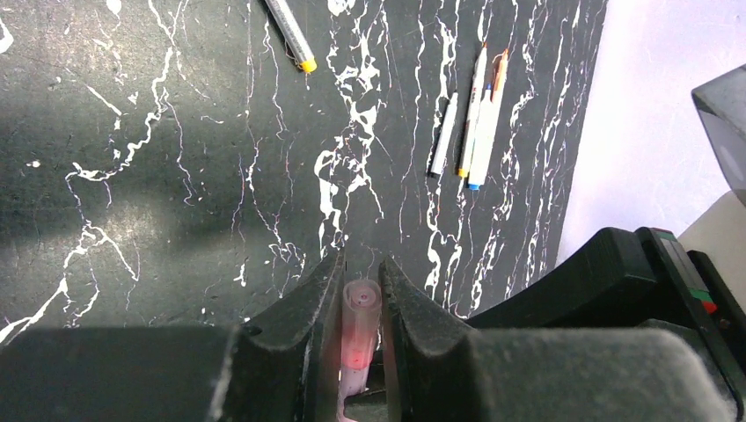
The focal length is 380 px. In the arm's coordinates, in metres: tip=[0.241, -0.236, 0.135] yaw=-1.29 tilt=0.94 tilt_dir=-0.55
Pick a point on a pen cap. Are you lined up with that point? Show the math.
Pen cap: pixel (361, 294)
Spot straight below the gripper: (222, 203)
Error right in the picture ≈ -0.018 m (measured in the arm's xy plane; from this camera angle, the point appears right of the landing spot)
Error up in the picture ≈ 0.000 m
Picture right, in the arm's axes = (cos(yaw), sin(yaw)) = (cos(-1.29), sin(-1.29)) = (0.277, -0.961)
Picture up, in the arm's axes = (-sin(yaw), cos(yaw)) = (0.961, 0.277)
Move = error right × picture right + error up × picture up = -0.018 × (0.277, -0.961) + 0.000 × (0.961, 0.277) = (-0.005, 0.017) m
Target = tip + move = (0.241, -0.236) + (-0.005, 0.017) = (0.236, -0.219) m
Distance to move = √((-0.005)² + 0.017²) = 0.018 m
Lined up (within 0.02 m)? 0.018 < 0.02, so yes
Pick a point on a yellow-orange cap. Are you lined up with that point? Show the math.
Yellow-orange cap: pixel (309, 66)
Spot straight below the gripper: (222, 203)
Error right in the picture ≈ 0.062 m
Error up in the picture ≈ 0.081 m
Picture right, in the arm's axes = (cos(yaw), sin(yaw)) = (cos(-1.29), sin(-1.29)) = (0.277, -0.961)
Picture up, in the arm's axes = (-sin(yaw), cos(yaw)) = (0.961, 0.277)
Move = error right × picture right + error up × picture up = 0.062 × (0.277, -0.961) + 0.081 × (0.961, 0.277) = (0.095, -0.037) m
Target = tip + move = (0.241, -0.236) + (0.095, -0.037) = (0.336, -0.273) m
Distance to move = √(0.095² + (-0.037)²) = 0.102 m
Lined up (within 0.02 m)? 0.102 ≥ 0.02, so no
